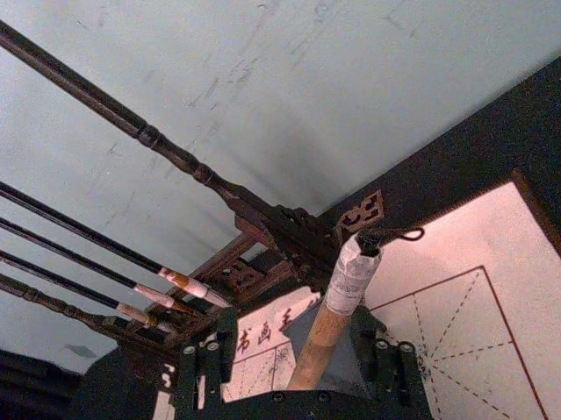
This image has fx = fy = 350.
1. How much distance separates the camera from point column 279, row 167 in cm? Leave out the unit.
36.6
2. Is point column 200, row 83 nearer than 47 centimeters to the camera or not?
Yes
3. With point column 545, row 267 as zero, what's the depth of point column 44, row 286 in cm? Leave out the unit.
39.0
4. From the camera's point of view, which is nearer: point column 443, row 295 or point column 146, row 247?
point column 443, row 295
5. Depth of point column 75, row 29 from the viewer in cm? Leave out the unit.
27.8
